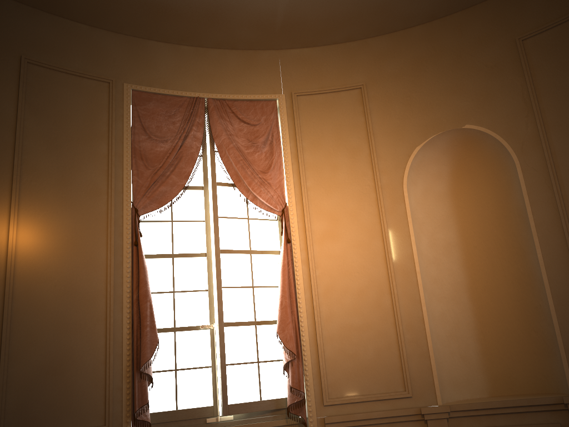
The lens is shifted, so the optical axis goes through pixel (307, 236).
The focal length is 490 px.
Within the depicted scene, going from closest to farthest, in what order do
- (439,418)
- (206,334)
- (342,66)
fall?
1. (439,418)
2. (206,334)
3. (342,66)

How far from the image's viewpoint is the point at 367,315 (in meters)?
4.07

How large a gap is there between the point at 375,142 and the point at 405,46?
987 millimetres

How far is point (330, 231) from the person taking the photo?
14.0ft

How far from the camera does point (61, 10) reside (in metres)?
4.03

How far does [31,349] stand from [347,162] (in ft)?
9.42

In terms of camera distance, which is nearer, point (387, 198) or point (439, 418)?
point (439, 418)

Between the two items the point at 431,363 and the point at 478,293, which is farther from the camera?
the point at 478,293

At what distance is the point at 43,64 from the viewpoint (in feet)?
12.7

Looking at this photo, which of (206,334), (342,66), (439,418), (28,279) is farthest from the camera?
(342,66)

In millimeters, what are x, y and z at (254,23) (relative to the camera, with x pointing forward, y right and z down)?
(4401, -474, -1898)

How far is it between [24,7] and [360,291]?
3537 millimetres

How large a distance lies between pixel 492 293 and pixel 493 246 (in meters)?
0.42

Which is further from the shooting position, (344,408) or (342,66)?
(342,66)

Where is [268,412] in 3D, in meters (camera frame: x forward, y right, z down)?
(4.03, -0.32, 1.44)

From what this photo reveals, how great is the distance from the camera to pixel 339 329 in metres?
4.05

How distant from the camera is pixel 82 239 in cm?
370

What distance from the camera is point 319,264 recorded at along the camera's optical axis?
4.20 m

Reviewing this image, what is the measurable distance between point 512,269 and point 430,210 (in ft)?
2.86

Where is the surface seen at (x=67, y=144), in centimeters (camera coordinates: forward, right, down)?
(383, -187, -72)

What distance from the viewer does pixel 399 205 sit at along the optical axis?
4.27 metres

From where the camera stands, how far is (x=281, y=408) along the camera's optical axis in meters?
4.03

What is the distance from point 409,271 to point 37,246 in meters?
2.84
